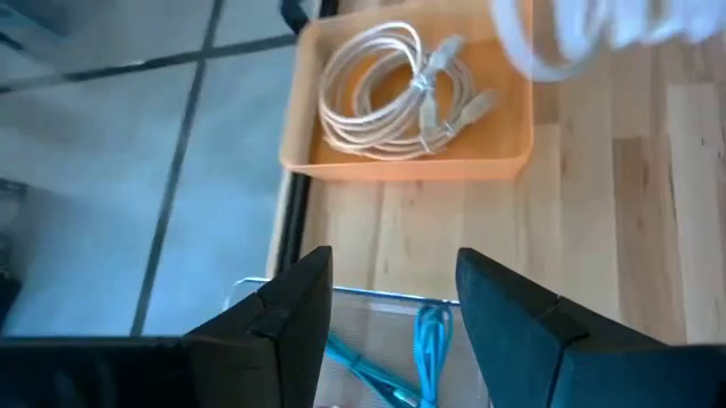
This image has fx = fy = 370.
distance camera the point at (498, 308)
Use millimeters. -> I'd estimate 79 millimeters.
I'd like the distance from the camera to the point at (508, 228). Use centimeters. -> That's 36.1 centimeters.
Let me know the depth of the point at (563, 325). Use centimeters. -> I'd estimate 6.2 centimeters.
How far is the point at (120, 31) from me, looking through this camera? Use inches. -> Approximately 95.7 inches.
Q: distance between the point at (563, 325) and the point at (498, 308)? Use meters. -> Somewhere around 0.018 meters.
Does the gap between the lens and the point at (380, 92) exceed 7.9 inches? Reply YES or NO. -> YES
